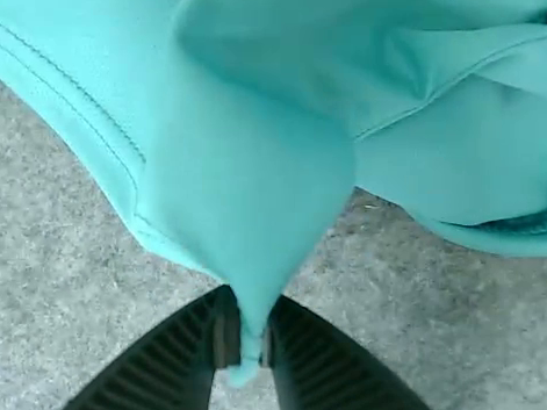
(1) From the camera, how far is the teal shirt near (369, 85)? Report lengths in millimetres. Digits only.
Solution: 150
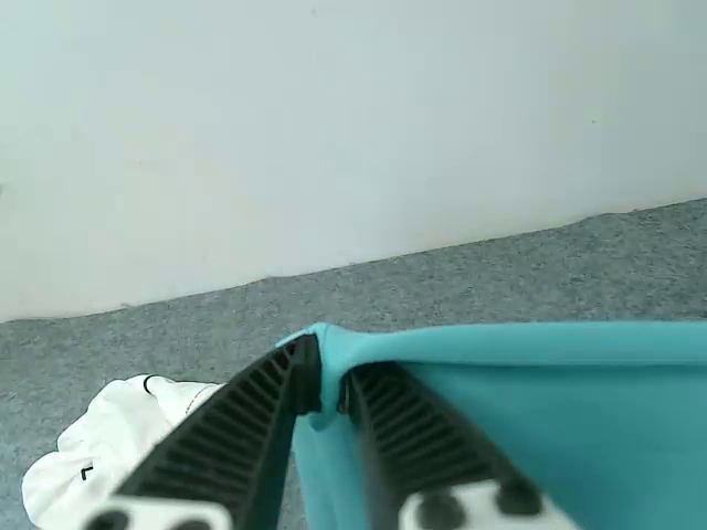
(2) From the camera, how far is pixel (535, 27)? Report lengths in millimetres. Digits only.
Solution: 484
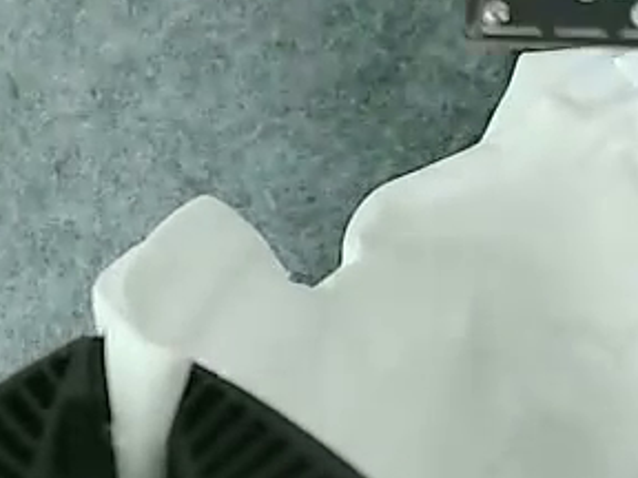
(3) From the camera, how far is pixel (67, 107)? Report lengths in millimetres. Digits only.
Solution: 346
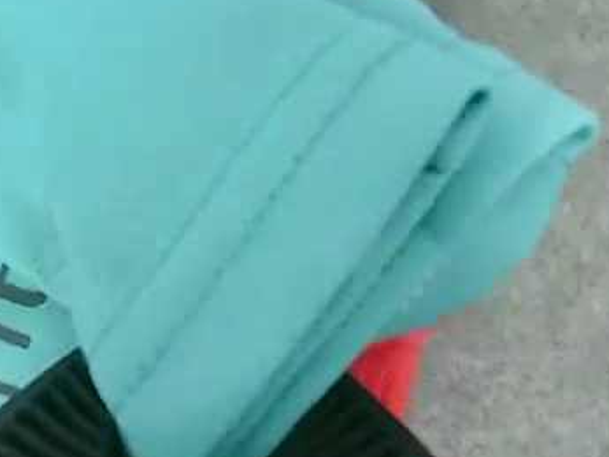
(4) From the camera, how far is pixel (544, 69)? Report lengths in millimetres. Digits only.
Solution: 261
